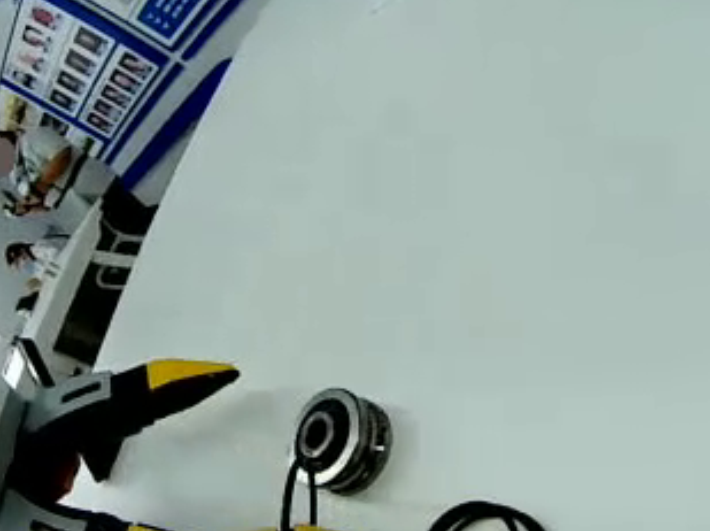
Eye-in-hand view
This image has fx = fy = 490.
1. Where along the depth axis is point (435, 81), counting from the camera? Use a full sentence.
Relative to the camera, point (435, 81) sits at a depth of 297 mm.
2. how far away is point (171, 431) from the camera in this shot
Tell me briefly.
The distance from the camera to point (171, 431) is 327 mm.
3. How far away does point (577, 127) sit from the point where this was shot? Tell me briefly.
Looking through the camera, point (577, 127) is about 191 mm away.
4. How far is point (437, 191) from me, looking through this camera? Tell me briefly.
The distance from the camera to point (437, 191) is 242 mm.
5. Please give distance of point (437, 191) from point (31, 302). Tell me briefly.
Going straight from point (437, 191) to point (31, 302) covers 3179 mm.
6. Quick one: depth of point (357, 325)? Tell me briefly.
The camera is separated from point (357, 325) by 236 mm.
7. Could you estimate how far point (582, 290) is from the camera? Tell me briefly.
In camera coordinates, point (582, 290) has a depth of 156 mm.
8. What's the depth of point (31, 302) in this frame? Tell me briefly.
The depth at point (31, 302) is 2614 mm.
